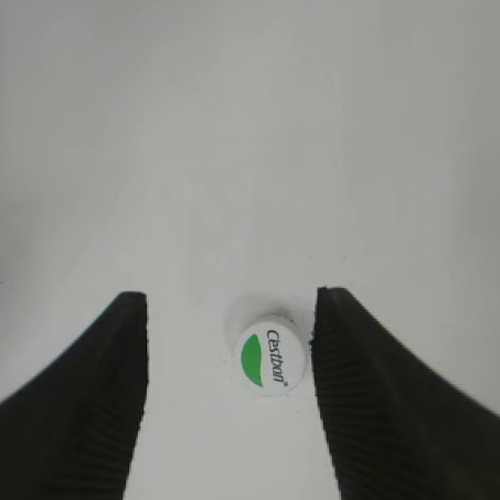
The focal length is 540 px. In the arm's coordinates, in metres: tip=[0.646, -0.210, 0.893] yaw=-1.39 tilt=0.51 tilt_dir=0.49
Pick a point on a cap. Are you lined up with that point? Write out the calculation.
Cap: pixel (269, 358)
Where the gripper would land: (270, 289)
Error right in the picture: about 0.000 m
Error up in the picture: about -0.027 m
Picture right, in the arm's axes = (cos(yaw), sin(yaw)) = (cos(-1.39), sin(-1.39)) = (0.180, -0.984)
Picture up, in the arm's axes = (-sin(yaw), cos(yaw)) = (0.984, 0.180)
Move = error right * picture right + error up * picture up = 0.000 * (0.180, -0.984) + (-0.027) * (0.984, 0.180) = (-0.027, -0.005) m
Goal = tip + move = (0.646, -0.210) + (-0.027, -0.005) = (0.619, -0.215) m
Distance to move = sqrt((-0.027)^2 + (-0.005)^2) = 0.027 m
Lined up (within 0.02 m)? 0.027 >= 0.02, so no
